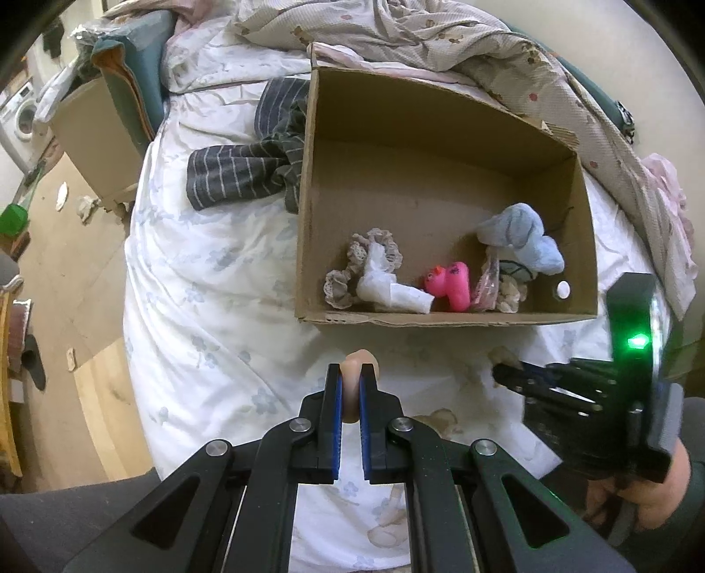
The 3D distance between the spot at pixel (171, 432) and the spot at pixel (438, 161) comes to 0.381 meters.
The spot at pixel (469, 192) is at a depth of 0.270 meters.
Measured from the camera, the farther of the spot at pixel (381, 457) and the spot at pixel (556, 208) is the spot at pixel (556, 208).
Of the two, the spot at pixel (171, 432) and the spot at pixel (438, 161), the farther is the spot at pixel (438, 161).
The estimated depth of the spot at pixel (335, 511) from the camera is 0.173 meters.
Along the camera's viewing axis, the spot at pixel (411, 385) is 0.226 meters out.
